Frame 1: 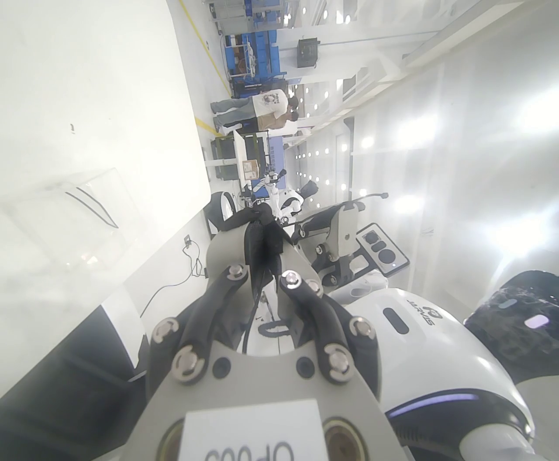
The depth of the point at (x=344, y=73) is 4.92 metres.
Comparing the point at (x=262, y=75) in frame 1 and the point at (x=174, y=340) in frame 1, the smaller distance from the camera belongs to the point at (x=174, y=340) in frame 1.
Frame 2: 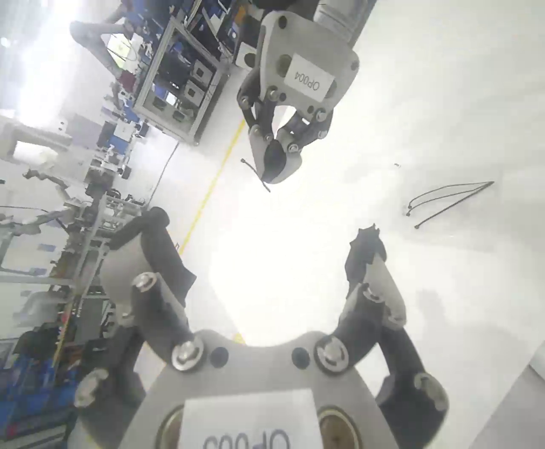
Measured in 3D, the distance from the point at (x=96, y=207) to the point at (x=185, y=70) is 2.85 metres.
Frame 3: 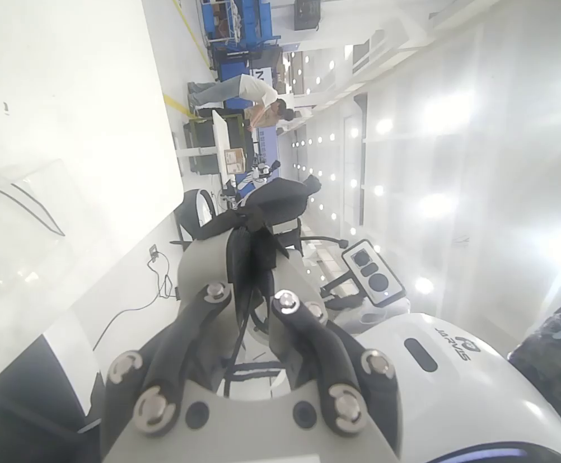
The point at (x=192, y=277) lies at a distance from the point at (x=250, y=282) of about 0.03 metres.
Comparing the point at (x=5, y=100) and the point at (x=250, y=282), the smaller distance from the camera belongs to the point at (x=250, y=282).
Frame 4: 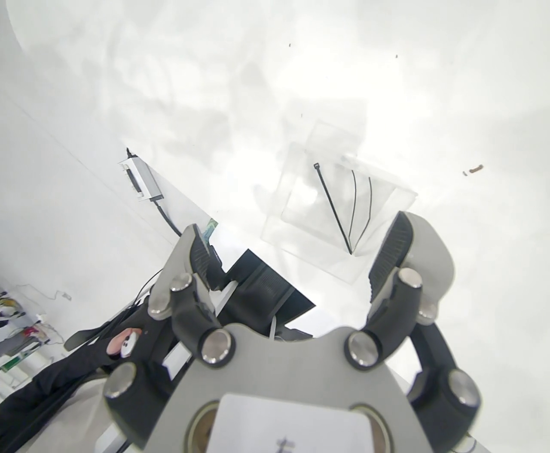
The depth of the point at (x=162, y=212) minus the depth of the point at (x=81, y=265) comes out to -0.64 metres.
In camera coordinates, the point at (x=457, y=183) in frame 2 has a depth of 0.27 metres.
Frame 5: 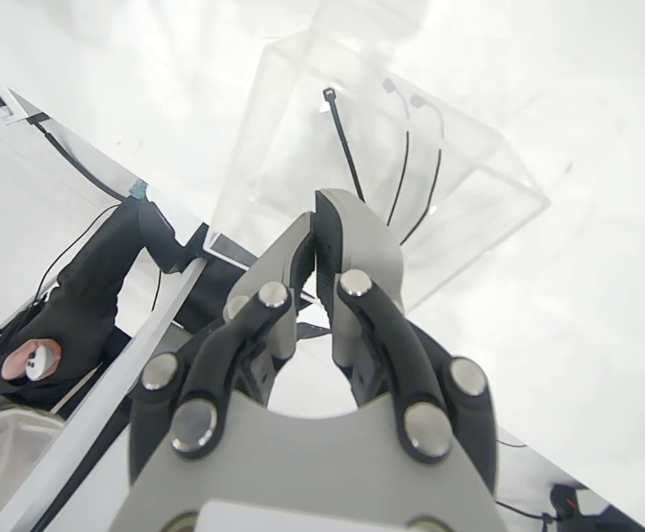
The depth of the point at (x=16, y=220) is 1.40 metres.
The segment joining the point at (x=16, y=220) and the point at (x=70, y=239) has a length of 0.28 metres.
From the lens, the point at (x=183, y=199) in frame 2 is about 2.92 metres away.
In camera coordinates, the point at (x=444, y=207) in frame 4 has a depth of 0.16 metres.
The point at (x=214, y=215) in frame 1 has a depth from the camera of 2.48 metres.
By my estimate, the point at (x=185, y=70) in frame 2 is 2.78 metres from the camera.
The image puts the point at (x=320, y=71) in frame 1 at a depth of 4.94 metres.
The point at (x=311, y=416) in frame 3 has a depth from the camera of 0.06 metres.
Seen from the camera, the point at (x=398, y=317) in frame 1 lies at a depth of 0.42 metres.
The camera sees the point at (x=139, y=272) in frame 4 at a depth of 1.61 metres.
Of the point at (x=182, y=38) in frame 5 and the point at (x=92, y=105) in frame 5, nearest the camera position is the point at (x=182, y=38) in frame 5.
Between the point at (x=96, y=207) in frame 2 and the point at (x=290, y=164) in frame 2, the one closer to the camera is the point at (x=290, y=164) in frame 2.
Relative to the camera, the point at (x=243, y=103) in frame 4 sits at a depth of 0.18 metres.
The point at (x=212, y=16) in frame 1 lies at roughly 3.98 metres from the camera.
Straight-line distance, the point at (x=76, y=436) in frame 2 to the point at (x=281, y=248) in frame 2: 5.25 metres.
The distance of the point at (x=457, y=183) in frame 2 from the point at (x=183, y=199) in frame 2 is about 3.05 metres.
